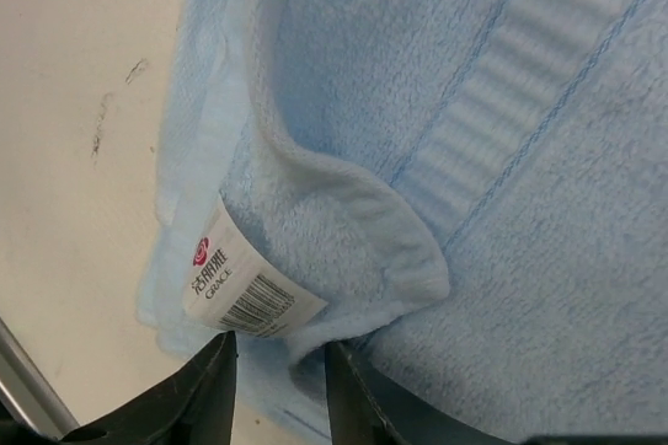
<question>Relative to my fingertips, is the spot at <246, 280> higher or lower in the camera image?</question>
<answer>Higher.</answer>
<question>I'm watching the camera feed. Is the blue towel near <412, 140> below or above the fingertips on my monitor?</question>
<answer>Above.</answer>
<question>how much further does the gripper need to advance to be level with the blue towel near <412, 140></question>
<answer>2.4 cm.</answer>
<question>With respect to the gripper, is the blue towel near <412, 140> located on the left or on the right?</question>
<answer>Right.</answer>
